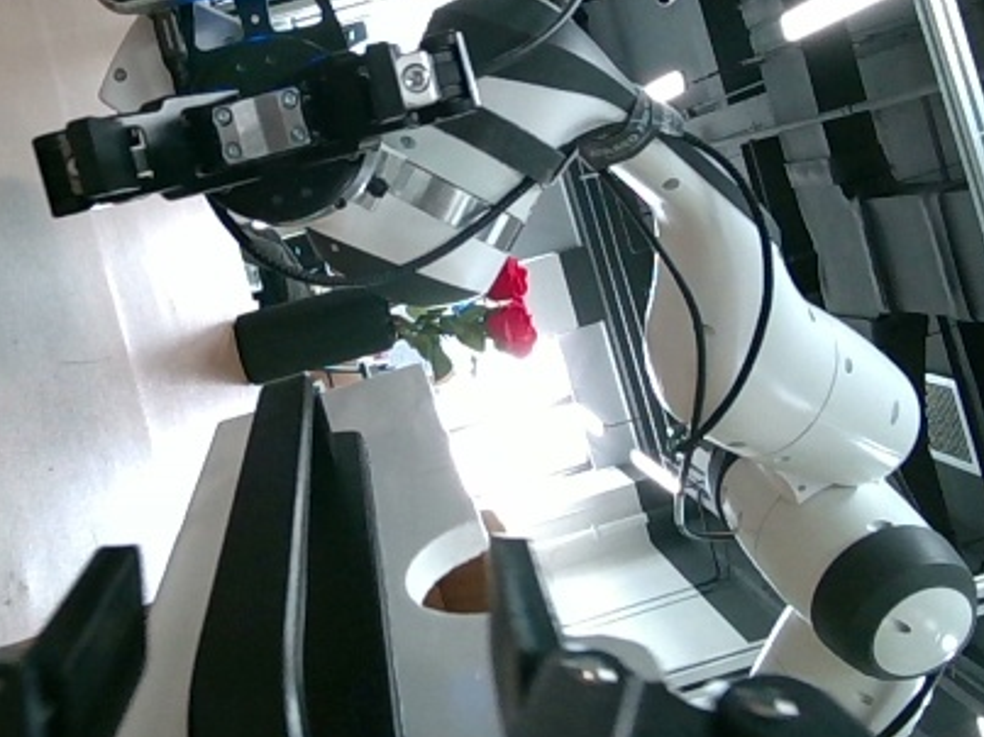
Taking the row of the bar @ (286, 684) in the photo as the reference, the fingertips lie above it.
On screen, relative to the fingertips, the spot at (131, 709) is lower.
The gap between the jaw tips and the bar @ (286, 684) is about 2.0 cm.
